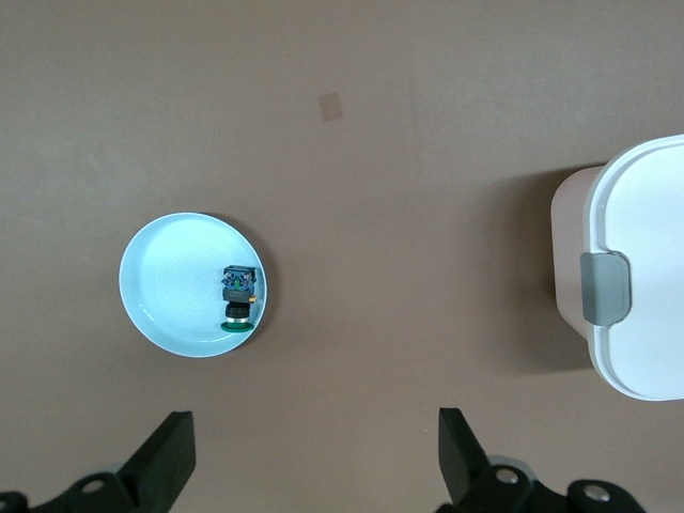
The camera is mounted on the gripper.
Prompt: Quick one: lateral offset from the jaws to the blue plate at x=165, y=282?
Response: Estimate: 22.2cm to the left.

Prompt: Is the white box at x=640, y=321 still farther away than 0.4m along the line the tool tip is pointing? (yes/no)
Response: No.

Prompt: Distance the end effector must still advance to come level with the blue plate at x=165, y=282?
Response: Around 36.8cm forward.

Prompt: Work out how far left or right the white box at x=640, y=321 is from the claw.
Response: From here, 27.0cm to the right.

